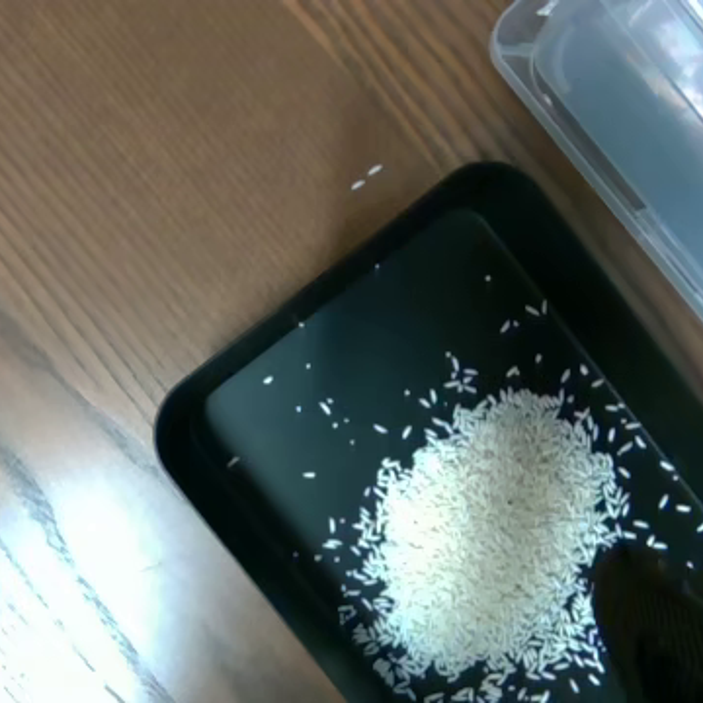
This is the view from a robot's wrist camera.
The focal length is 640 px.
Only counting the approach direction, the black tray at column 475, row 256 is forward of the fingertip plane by 21.0 cm.
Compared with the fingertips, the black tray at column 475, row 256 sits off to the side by 8.6 cm to the right.
